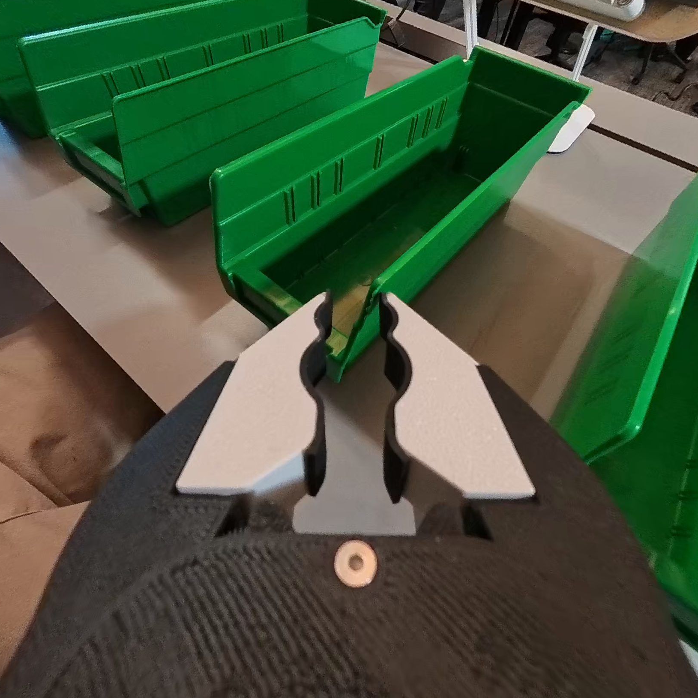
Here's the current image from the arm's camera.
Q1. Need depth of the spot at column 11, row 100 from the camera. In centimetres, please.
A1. roughly 29.5 cm

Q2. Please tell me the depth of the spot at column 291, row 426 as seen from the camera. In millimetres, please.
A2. roughly 77 mm

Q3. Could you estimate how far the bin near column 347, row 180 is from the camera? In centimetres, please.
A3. roughly 24.0 cm

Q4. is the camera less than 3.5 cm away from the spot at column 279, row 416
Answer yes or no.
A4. no

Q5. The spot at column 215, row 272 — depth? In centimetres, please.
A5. roughly 26.3 cm

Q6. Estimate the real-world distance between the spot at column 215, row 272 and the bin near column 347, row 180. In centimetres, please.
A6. roughly 12.0 cm

